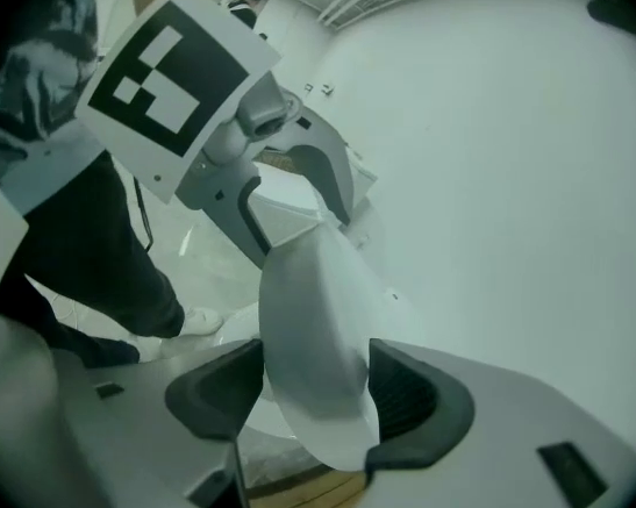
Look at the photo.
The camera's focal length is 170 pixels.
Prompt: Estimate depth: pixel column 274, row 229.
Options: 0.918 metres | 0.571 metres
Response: 0.918 metres

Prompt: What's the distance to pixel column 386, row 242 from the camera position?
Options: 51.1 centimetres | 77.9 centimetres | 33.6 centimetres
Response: 77.9 centimetres

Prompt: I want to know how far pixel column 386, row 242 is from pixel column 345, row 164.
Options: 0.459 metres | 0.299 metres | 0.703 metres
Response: 0.703 metres

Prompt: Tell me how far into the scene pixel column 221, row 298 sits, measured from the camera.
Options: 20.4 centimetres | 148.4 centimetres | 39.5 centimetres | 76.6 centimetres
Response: 76.6 centimetres

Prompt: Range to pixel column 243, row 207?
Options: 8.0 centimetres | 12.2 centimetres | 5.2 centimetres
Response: 12.2 centimetres

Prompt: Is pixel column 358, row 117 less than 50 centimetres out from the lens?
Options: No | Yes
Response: No

